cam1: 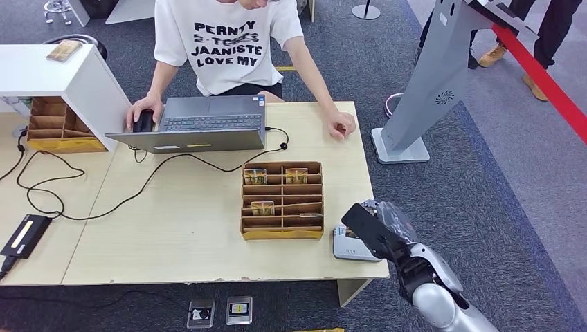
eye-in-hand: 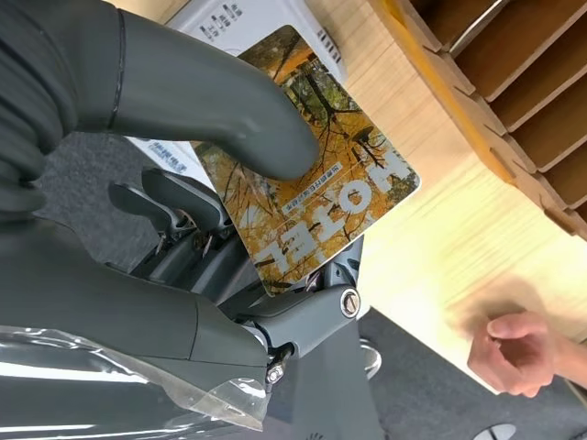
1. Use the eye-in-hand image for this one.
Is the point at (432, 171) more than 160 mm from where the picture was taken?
Yes.
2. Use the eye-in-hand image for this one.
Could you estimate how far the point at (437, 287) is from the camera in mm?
~384 mm.
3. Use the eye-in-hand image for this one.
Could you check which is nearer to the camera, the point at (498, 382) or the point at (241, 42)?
The point at (241, 42).
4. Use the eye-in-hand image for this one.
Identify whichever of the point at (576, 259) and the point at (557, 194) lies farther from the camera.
The point at (576, 259).
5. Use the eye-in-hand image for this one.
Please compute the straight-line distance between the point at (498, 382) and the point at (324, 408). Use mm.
~781 mm.
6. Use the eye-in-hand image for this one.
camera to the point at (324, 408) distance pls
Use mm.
~1061 mm.
